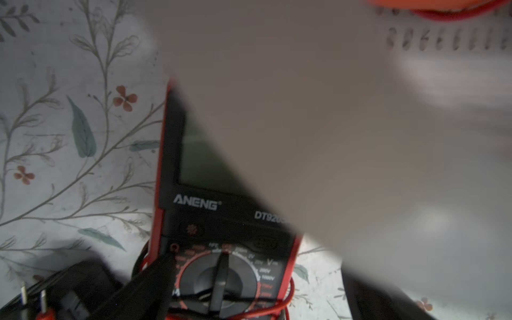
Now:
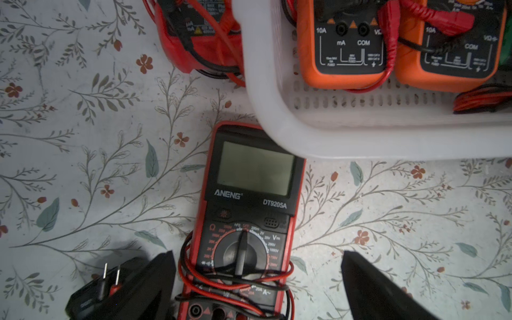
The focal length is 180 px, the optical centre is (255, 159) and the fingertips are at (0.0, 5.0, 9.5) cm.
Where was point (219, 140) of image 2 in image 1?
[176, 112]
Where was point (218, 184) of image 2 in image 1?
[180, 185]
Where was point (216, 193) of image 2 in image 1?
[176, 200]
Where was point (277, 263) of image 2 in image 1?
[272, 292]
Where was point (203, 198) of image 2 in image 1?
[156, 205]
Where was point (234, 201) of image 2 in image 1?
[208, 212]
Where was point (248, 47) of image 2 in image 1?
out of view
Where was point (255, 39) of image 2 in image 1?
out of view
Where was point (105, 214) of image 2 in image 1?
[29, 206]
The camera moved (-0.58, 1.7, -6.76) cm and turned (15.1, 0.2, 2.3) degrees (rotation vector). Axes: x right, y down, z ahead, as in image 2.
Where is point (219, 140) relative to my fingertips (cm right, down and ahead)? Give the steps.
In image 1: (176, 112)
Lens distortion: small
With the camera's turn undone = (176, 112) rotated by (-15.1, -0.2, -2.3) degrees = (177, 164)
Parallax in x = 177 − 219 = -42 px
Pixels from centre = 177 − 255 = -78 px
Depth = (focal length × move right − pixels from centre × move ahead) ÷ parallax = (180 × (-0.58) − (-78) × (-6.76)) ÷ (-42) = (-104.4 − 527.28) ÷ (-42) = -631.68 ÷ (-42) = 15.0 cm
Right of the camera = (x − centre x) × depth ÷ focal length = (219 − 255) × 15.0 ÷ 180 = -3.0 cm
Down from the camera = (y − centre y) × depth ÷ focal length = (140 − 159) × 15.0 ÷ 180 = -1.6 cm
Offset = (right, down, depth) − fingertips = (-3.0, -1.6, 15.0) − (0.0, 5.0, 9.5) = (-3.0, -6.6, 5.5) cm
Between the fingers? no
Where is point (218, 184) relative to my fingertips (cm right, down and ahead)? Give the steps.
In image 1: (180, 185)
Lens distortion: small
With the camera's turn undone = (180, 185) rotated by (-15.1, -0.2, -2.3) degrees = (175, 240)
Parallax in y = 240 − 184 = 56 px
Pixels from centre = 240 − 159 = 81 px
Depth = (focal length × move down − pixels from centre × move ahead) ÷ parallax = (180 × 1.7 − 81 × (-6.76)) ÷ 56 = (306 − (-547.56)) ÷ 56 = 853.56 ÷ 56 = 15.2 cm
Right of the camera = (x − centre x) × depth ÷ focal length = (218 − 255) × 15.2 ÷ 180 = -3.1 cm
Down from the camera = (y − centre y) × depth ÷ focal length = (184 − 159) × 15.2 ÷ 180 = 2.1 cm
Offset = (right, down, depth) − fingertips = (-3.1, 2.1, 15.2) − (0.0, 5.0, 9.5) = (-3.1, -2.9, 5.7) cm
Between the fingers? no
